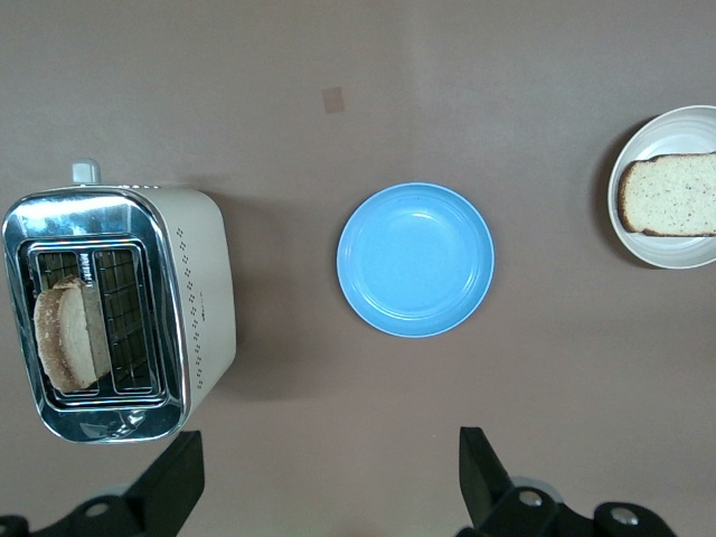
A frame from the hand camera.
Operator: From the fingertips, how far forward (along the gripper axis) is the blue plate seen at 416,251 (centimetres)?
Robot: 40.6 centimeters.
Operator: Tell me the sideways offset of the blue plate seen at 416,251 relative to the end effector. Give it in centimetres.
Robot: Right 8.1 centimeters.
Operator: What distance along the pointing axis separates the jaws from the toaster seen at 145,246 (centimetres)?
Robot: 23.1 centimeters.
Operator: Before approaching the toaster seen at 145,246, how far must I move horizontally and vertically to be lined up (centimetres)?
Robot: Left 18.5 centimeters, up 6.6 centimeters.
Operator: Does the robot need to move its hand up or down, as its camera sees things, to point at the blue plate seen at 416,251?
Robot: Up.
